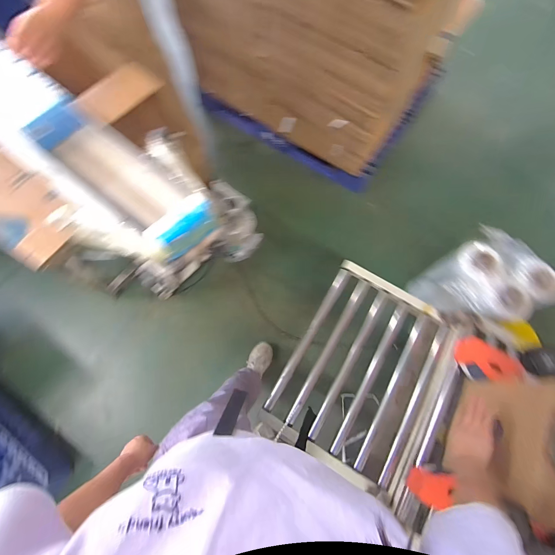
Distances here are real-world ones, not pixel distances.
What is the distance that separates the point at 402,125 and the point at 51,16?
1627mm

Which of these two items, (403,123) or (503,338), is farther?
(403,123)

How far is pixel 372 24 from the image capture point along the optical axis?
987 mm

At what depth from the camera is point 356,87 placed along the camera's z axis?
1.209 metres

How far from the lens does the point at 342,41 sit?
1.087 m

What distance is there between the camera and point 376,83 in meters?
1.148

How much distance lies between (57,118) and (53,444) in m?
1.241

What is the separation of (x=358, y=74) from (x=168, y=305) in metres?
1.351

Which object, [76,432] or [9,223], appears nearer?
[9,223]

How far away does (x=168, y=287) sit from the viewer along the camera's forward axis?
1345 mm

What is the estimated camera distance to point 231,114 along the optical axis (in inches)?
66.29

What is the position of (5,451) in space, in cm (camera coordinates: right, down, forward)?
(-103.2, 65.9, 106.0)

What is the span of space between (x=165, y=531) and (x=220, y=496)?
0.048 m

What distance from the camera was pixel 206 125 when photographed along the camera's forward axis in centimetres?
171.9

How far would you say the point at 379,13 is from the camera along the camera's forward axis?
3.111ft

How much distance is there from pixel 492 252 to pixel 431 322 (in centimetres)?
32.7

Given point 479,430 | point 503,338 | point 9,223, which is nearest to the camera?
point 479,430

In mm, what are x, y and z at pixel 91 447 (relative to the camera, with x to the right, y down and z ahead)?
(-803, 731, 1203)

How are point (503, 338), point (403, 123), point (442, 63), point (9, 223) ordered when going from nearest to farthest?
point (503, 338)
point (9, 223)
point (442, 63)
point (403, 123)

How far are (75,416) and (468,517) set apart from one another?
4.806 feet

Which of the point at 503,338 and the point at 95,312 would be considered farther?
the point at 95,312

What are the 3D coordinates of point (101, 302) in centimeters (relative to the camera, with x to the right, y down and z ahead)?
(-85.9, 12.0, 136.1)

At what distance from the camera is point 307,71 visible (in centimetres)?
127.6
